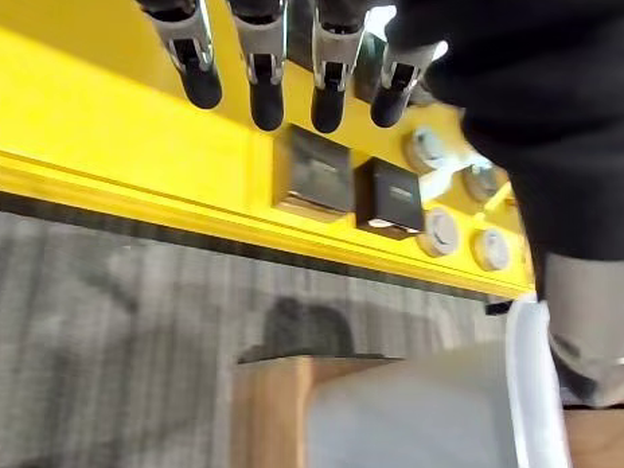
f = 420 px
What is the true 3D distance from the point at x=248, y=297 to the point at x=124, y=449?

268 mm

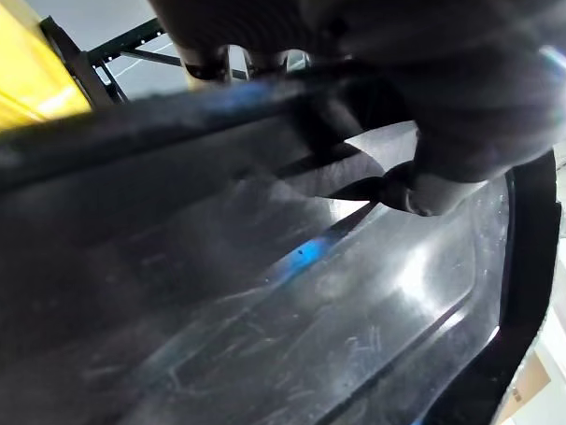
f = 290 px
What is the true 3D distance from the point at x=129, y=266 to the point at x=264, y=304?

39 mm

